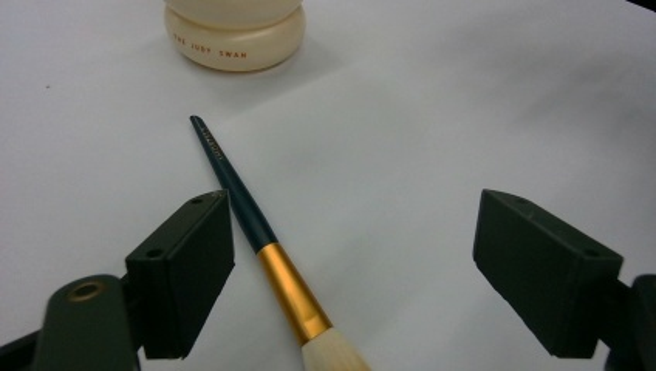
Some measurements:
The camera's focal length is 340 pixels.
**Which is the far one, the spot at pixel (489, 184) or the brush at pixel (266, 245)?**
spot at pixel (489, 184)

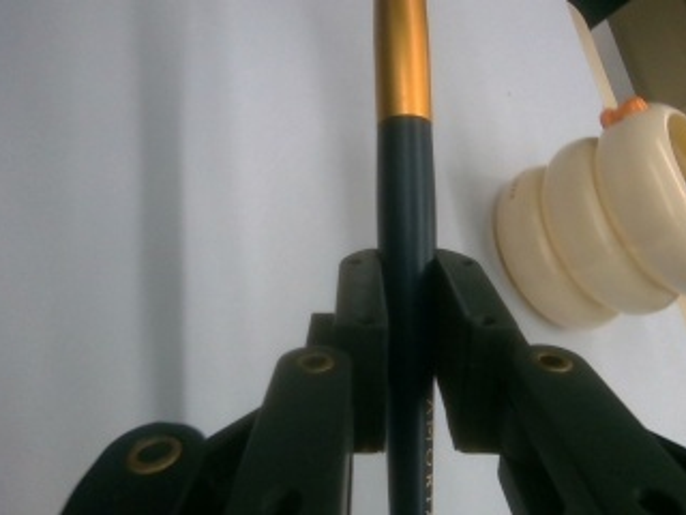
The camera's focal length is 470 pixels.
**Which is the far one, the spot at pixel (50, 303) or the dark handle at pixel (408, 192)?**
spot at pixel (50, 303)

